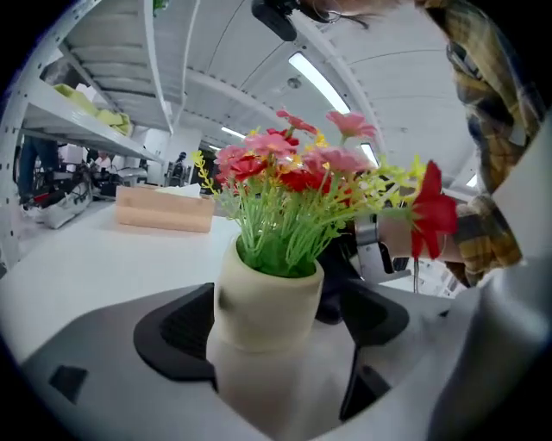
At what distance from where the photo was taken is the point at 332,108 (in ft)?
6.445

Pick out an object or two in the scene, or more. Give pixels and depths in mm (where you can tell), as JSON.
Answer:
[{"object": "cream flower pot", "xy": [263, 297]}, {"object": "wooden tray", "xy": [164, 209], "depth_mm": 230}]

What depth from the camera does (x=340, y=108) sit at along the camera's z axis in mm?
1501
